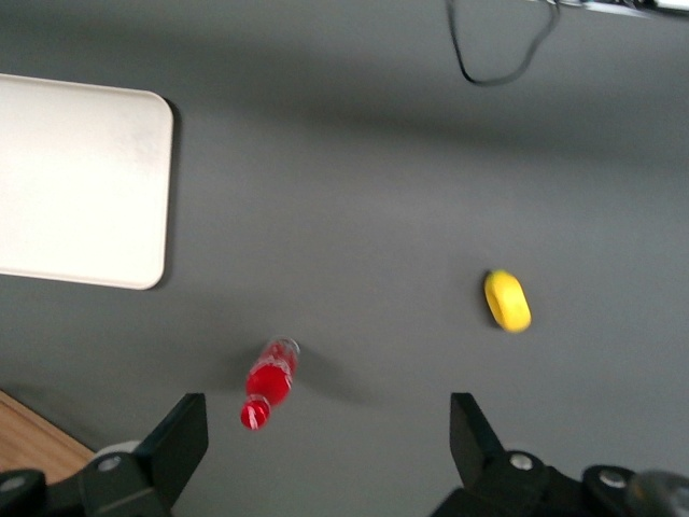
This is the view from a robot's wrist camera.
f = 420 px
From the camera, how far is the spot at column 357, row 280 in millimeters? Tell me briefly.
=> It's about 593 millimeters away.
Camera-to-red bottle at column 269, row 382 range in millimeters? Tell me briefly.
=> It's roughly 468 millimeters from the lens.
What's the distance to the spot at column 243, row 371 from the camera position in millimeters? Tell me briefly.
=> It's 608 millimeters away.
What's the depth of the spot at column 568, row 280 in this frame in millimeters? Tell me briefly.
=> I'd estimate 598 millimeters.
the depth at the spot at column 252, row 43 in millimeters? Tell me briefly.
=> Around 551 millimeters.
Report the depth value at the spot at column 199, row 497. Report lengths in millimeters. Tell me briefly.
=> It's 634 millimeters away.
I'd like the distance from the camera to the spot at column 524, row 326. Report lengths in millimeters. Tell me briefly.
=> Its depth is about 564 millimeters.
